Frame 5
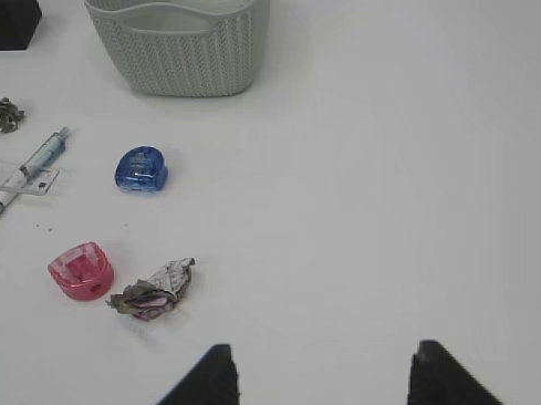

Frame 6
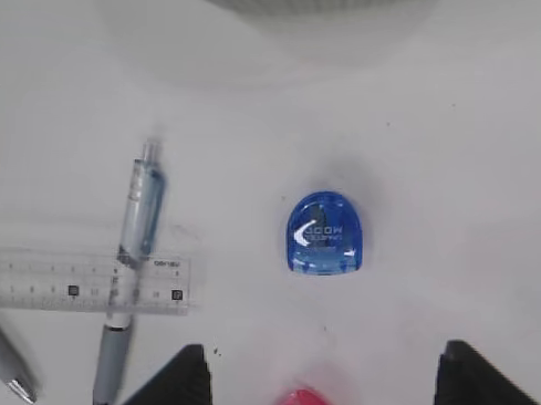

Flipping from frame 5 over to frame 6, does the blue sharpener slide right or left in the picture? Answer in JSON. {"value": "right"}
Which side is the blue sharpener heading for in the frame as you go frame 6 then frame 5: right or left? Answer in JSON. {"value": "left"}
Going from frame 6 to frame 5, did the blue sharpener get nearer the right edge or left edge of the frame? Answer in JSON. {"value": "left edge"}
